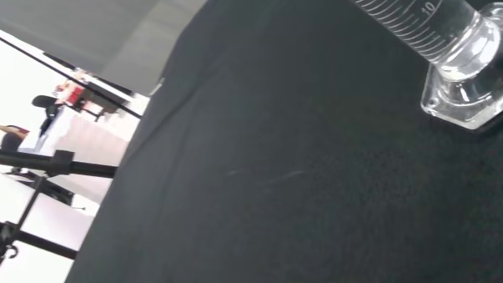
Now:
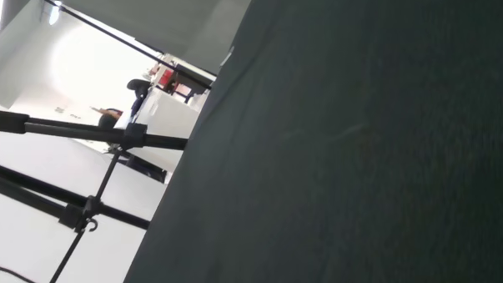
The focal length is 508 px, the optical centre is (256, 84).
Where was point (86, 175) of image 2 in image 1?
out of view
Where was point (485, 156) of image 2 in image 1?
[390, 204]
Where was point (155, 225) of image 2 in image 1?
[86, 253]
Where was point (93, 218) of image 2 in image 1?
[14, 245]
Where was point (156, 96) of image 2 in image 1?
[67, 115]
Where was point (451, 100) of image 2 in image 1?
[367, 160]
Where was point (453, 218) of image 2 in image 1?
[368, 248]
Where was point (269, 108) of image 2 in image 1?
[210, 146]
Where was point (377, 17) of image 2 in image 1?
[308, 79]
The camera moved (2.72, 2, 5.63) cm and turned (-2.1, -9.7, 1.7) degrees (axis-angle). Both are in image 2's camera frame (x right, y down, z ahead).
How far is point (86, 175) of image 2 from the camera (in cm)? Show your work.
Same point in image 1: out of view, so can't triangulate
Depth by eye ≈ 238.5 cm
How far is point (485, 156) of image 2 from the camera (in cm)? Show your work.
Same point in image 1: (390, 204)
Lens distortion: small
Corrected for the turn = (390, 204) rotated by (2.1, 9.7, -1.7) degrees = (489, 186)
Parallax in y = 186 - 156 = 30 px
Pixels from centre = 186 - 84 = 102 px
Depth = (focal length * move down - pixels from centre * move ahead) / parallax = (508 * 2 - 102 * 5.63) / 30 = (1016 - 574.26) / 30 = 441.74 / 30 = 14.7 cm
